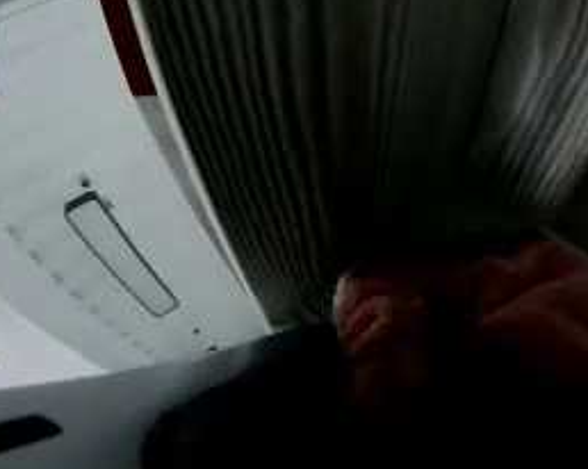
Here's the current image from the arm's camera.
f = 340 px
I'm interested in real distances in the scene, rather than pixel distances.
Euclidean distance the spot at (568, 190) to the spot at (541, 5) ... 0.083 m
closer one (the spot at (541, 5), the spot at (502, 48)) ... the spot at (541, 5)
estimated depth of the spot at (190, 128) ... 0.074 m
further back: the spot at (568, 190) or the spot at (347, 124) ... the spot at (568, 190)
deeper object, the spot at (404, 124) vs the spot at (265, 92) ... the spot at (404, 124)
